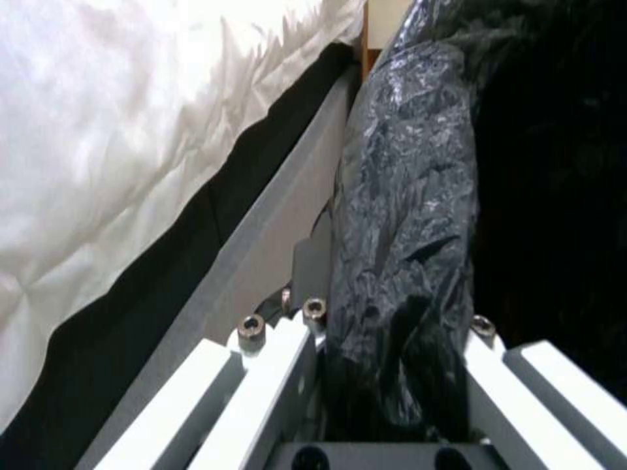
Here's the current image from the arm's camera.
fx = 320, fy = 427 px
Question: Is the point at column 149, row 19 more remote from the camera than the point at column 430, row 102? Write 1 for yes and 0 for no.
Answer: 1

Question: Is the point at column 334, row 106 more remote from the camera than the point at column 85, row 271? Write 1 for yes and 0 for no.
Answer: 1

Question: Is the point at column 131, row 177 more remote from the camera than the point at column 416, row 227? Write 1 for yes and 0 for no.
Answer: 1

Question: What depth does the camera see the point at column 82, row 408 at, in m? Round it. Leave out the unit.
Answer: 0.30

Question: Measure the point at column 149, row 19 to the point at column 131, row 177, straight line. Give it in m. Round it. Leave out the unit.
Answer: 0.10

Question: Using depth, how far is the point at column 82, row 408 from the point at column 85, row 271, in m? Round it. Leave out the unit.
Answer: 0.12

